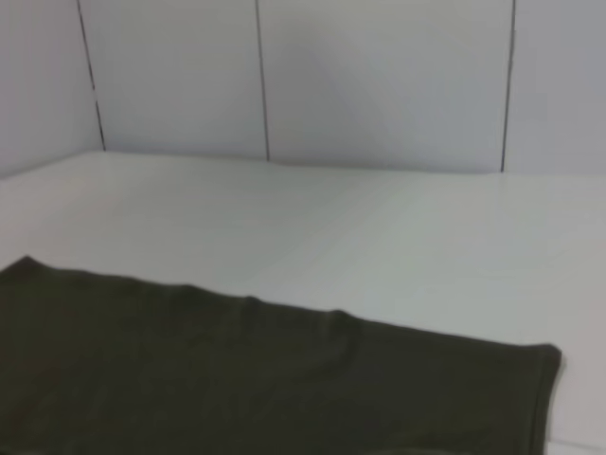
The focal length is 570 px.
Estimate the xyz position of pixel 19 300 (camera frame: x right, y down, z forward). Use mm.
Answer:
(-269, 65, 539)

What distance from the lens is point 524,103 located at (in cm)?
81.4

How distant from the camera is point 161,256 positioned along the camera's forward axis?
62.7cm

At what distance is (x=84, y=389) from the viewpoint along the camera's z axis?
40.0 centimetres

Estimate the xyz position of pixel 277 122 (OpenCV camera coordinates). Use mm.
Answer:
(-52, -181, 966)

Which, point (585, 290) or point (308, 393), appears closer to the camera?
point (308, 393)

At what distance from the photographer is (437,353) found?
0.424m

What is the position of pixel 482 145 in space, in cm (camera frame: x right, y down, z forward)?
(25.4, -12.4, 84.3)

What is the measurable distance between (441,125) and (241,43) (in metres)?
0.352

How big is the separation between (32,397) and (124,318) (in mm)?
113

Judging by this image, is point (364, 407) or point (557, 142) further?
point (557, 142)

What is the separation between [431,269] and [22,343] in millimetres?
368

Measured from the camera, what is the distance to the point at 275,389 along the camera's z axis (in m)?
0.389

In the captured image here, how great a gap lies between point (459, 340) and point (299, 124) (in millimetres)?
586

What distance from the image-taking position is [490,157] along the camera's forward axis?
2.769 ft

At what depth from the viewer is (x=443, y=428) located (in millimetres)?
346

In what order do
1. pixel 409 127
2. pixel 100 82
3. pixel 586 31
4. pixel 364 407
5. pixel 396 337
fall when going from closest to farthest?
pixel 364 407 → pixel 396 337 → pixel 586 31 → pixel 409 127 → pixel 100 82

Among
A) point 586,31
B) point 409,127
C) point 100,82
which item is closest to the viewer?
point 586,31

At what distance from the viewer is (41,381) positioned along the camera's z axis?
0.411 m

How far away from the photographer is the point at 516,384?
38.5cm

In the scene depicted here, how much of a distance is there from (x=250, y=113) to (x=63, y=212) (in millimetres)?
350

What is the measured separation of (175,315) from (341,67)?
20.93 inches
